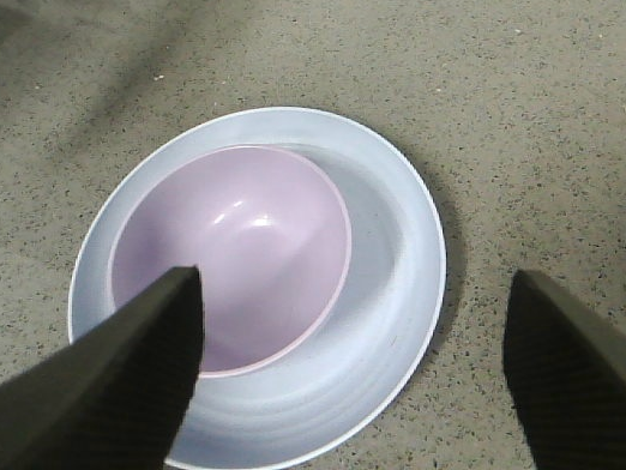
Question: Is the lilac bowl within 1.9 inches of the gripper's line of approach? Reply YES or NO.
Answer: NO.

